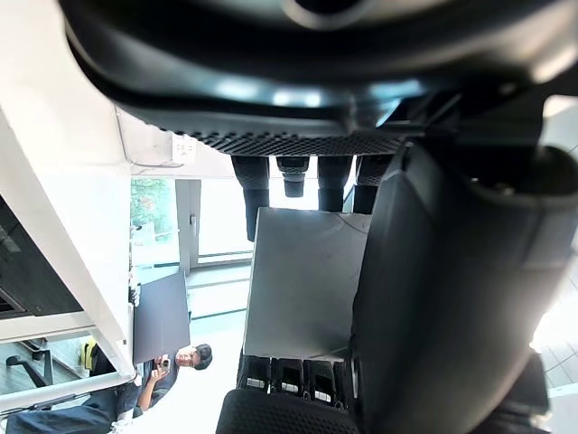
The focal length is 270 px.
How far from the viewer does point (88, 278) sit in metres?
0.429

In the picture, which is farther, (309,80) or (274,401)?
(274,401)

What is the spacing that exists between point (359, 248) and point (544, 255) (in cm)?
7.1

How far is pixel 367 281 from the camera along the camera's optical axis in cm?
7.0

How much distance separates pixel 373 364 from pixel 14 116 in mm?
340

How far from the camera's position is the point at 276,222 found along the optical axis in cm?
11.7

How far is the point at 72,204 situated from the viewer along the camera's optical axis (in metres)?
0.368

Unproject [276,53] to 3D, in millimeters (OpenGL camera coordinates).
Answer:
(-4, 28, -43)

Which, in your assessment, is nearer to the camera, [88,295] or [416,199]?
[416,199]

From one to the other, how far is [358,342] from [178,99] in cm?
7.2

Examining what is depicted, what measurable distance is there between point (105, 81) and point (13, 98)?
0.944ft

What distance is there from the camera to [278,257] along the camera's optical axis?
0.113 metres

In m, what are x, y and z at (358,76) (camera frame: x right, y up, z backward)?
(0.009, 0.026, -0.045)

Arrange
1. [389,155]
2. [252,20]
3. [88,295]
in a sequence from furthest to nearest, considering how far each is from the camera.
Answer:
1. [88,295]
2. [389,155]
3. [252,20]

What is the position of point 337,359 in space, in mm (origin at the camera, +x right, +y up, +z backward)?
(14, -50, -105)

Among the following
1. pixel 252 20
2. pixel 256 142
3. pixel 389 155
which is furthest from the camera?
pixel 389 155

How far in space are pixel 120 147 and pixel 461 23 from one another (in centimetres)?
99.4

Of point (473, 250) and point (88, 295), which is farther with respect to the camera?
point (88, 295)

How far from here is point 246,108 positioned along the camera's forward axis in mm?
52

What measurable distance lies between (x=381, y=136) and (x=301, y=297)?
0.071m

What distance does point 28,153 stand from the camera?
0.835ft

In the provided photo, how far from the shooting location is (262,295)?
4.32 inches

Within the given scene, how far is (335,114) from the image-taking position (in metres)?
0.052
